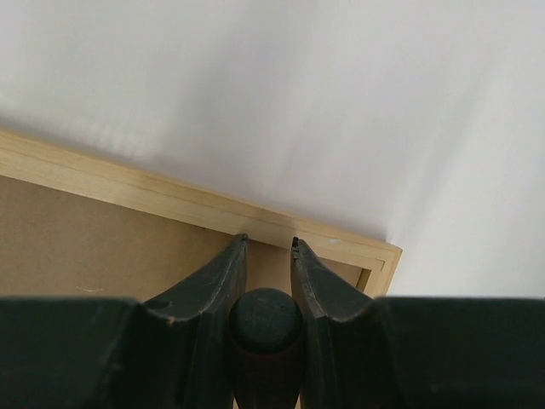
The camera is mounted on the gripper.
Query: What's the camera depth reading for the spot at [118, 198] (centimeters)? Digits only.
Result: 13
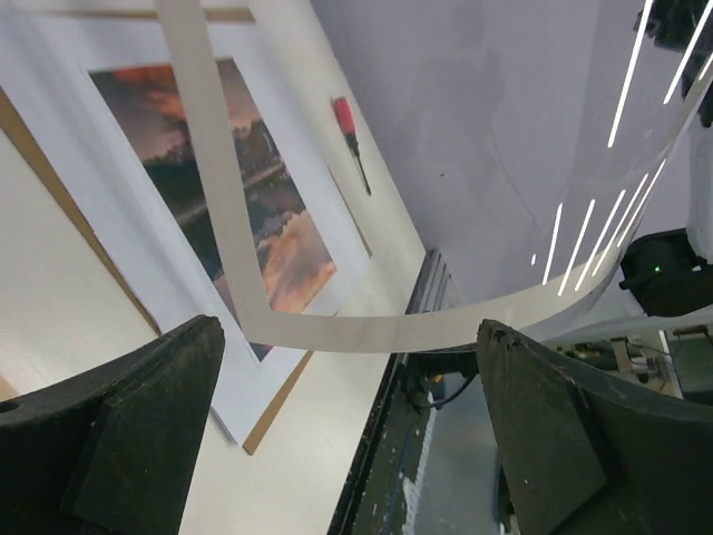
Query: What's the camera depth reading for the spot at [347, 233] (centimeters)? Digits only.
Result: 64
